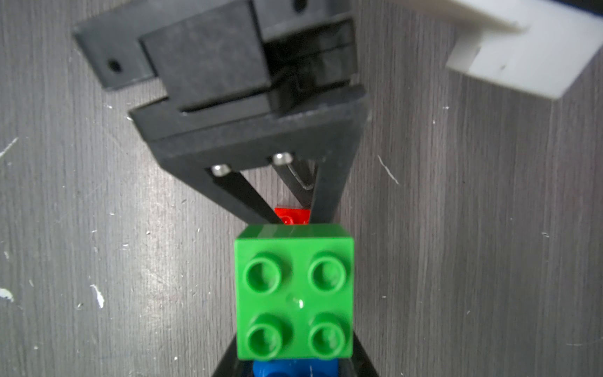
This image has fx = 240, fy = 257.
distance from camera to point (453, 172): 162 millimetres
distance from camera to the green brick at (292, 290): 66 millimetres
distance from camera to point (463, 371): 165 millimetres
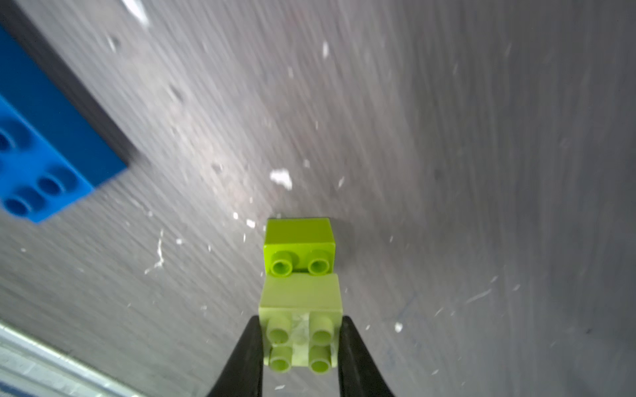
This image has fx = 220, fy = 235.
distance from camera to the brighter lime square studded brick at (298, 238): 97 millimetres
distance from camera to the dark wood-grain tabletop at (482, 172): 104 millimetres
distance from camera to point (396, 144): 96 millimetres
